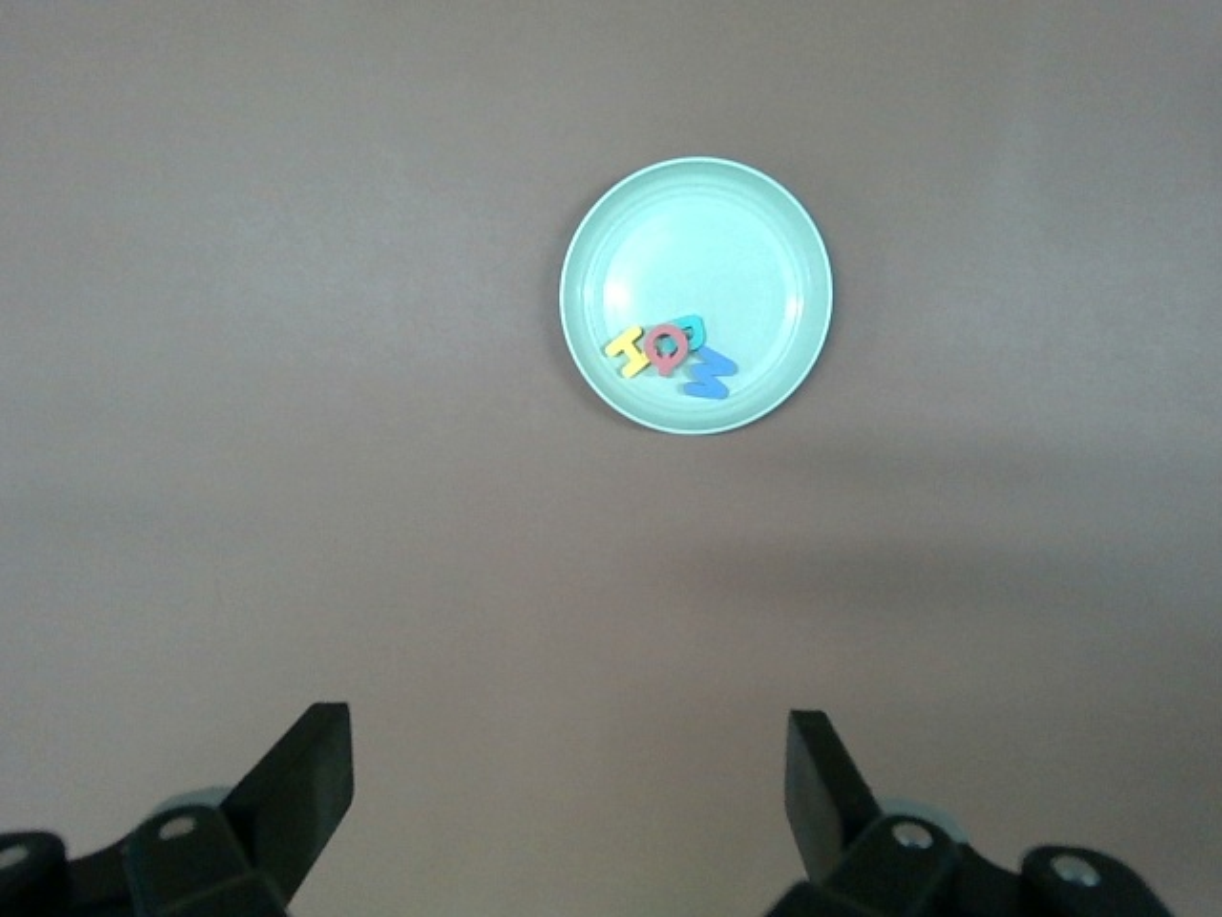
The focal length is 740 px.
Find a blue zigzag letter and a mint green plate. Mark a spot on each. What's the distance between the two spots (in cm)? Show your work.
Blue zigzag letter: at (707, 386), depth ≈ 57.0 cm
Mint green plate: at (694, 237), depth ≈ 55.6 cm
Offset in the image plane ≈ 11.1 cm
Depth offset = 57.0 - 55.6 = 1.4 cm
Distance = √(offset in the image plane² + depth offset²) = √(11.1² + 1.4²) = 11.2 cm
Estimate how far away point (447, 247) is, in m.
0.567
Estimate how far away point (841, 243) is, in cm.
55.8
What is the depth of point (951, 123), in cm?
54.3
